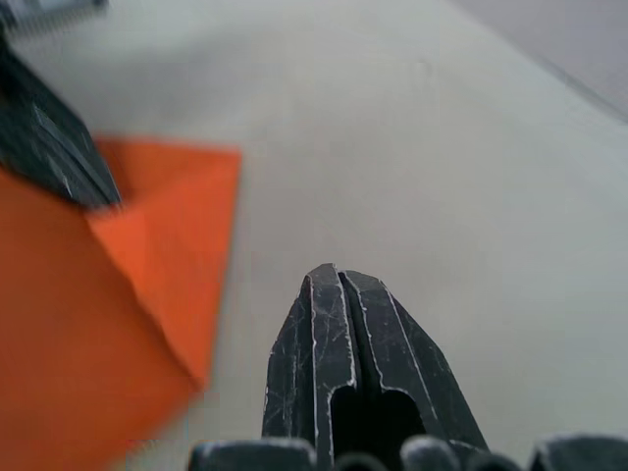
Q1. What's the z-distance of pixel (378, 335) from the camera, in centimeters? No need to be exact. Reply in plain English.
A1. The estimated depth of pixel (378, 335) from the camera is 7 centimetres.

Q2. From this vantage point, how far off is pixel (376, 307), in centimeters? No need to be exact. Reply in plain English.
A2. Seen from the camera, pixel (376, 307) lies at a depth of 7 centimetres.

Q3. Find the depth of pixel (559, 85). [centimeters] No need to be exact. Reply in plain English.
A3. The range from the camera to pixel (559, 85) is 26 centimetres.

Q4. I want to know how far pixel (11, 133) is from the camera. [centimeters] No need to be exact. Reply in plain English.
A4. From the viewpoint of this photo, pixel (11, 133) is 13 centimetres away.

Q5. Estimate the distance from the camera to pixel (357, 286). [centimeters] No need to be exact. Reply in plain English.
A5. The photo places pixel (357, 286) at a depth of 8 centimetres.

